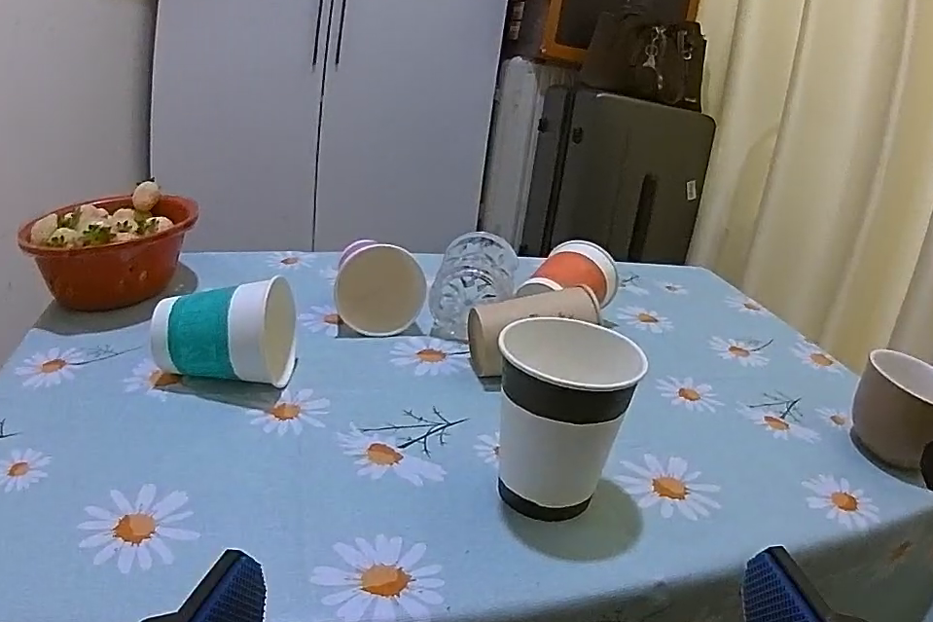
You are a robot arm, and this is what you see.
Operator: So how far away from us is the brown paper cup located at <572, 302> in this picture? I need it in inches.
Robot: About 17.3 in
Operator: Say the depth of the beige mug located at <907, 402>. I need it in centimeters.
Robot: About 38.1 cm
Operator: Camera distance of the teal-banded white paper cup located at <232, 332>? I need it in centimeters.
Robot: About 35.3 cm
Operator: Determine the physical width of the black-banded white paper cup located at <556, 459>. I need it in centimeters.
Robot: About 6.0 cm
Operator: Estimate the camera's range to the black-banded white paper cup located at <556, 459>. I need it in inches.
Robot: About 11.7 in
